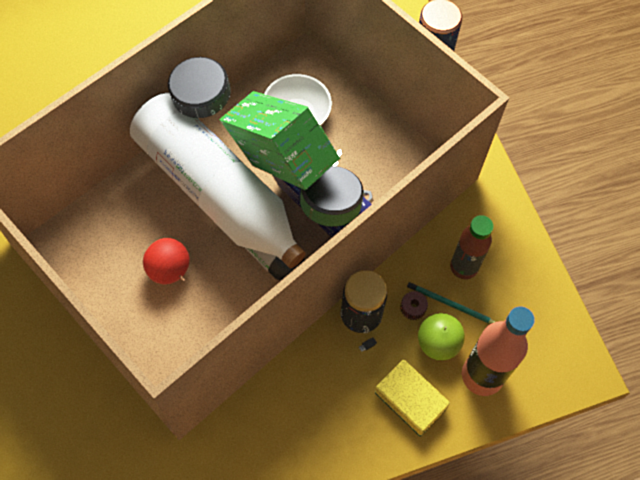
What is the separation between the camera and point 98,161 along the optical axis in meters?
1.269

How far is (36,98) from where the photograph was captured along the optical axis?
1378mm

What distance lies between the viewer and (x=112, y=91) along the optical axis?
117.4 centimetres

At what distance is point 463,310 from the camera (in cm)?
122.9

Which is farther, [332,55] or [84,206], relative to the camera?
[332,55]

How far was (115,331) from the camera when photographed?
1.209 metres

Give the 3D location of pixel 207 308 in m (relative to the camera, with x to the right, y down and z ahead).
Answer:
(-0.162, 0.099, 1.227)

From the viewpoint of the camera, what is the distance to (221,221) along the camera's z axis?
1.160 metres

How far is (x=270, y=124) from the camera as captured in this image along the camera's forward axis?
1.089 meters

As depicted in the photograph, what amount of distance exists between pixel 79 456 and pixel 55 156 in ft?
1.349

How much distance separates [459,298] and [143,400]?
473mm

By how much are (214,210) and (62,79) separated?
427mm

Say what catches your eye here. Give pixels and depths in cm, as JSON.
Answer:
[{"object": "can", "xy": [333, 198], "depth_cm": 113.7}, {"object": "gear", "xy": [411, 310], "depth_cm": 121.5}]

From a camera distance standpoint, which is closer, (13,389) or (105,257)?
(13,389)

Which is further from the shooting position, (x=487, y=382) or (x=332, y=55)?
(x=332, y=55)

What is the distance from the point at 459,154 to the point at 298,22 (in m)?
0.416

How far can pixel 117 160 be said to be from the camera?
1304 mm

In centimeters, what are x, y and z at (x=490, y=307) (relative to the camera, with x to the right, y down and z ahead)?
(24.9, 9.8, 124.0)
